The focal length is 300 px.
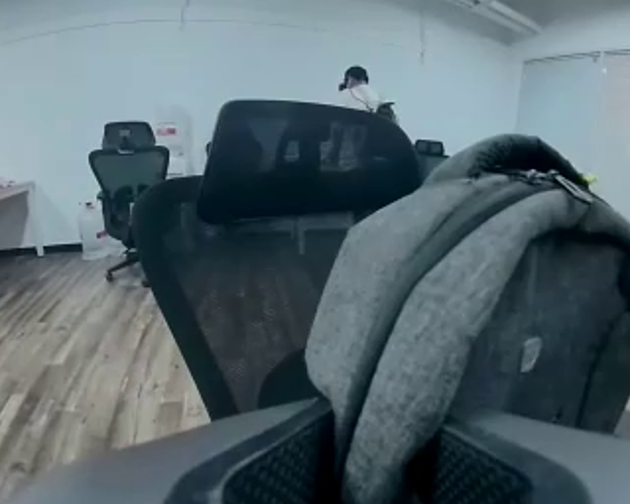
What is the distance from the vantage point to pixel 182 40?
2.398m

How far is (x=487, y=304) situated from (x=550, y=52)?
167.93 inches

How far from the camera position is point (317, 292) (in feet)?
1.531

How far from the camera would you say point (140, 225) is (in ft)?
1.226

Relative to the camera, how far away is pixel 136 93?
8.059 ft

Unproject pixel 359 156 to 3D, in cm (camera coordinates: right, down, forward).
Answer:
(6.8, -15.4, 45.9)

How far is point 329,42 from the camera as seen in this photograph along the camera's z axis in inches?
104.47

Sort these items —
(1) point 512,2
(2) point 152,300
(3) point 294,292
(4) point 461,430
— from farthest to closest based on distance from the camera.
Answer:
(1) point 512,2, (2) point 152,300, (3) point 294,292, (4) point 461,430

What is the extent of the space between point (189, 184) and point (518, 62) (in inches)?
172.83

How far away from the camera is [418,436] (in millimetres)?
77

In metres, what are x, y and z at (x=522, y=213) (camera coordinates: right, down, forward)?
(0.073, -0.014, 0.088)

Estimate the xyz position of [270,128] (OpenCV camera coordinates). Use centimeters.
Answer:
(-6.5, -17.2, 40.2)

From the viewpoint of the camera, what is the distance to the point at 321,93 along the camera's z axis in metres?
2.804

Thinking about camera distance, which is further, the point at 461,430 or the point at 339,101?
the point at 339,101

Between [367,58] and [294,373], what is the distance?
3270 mm

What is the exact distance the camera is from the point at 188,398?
1219 mm

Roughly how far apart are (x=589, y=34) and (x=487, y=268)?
4.085 m

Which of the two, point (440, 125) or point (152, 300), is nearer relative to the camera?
point (152, 300)

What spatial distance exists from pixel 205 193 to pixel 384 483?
0.339m

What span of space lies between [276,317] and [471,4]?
378.7 cm

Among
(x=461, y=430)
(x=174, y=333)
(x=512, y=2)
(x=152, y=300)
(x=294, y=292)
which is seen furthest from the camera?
(x=512, y=2)

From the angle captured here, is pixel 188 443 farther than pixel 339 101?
No

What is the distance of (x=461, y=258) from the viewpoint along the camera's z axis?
0.085 meters
